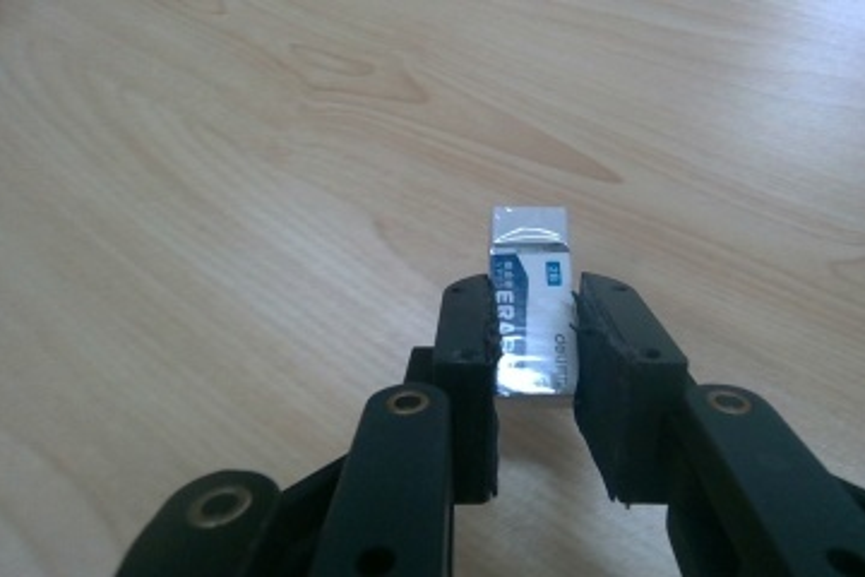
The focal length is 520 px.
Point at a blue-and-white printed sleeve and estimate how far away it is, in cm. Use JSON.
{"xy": [527, 308], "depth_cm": 9.2}
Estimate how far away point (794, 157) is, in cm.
16.4
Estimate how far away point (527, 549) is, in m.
0.115
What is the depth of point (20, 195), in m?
0.166
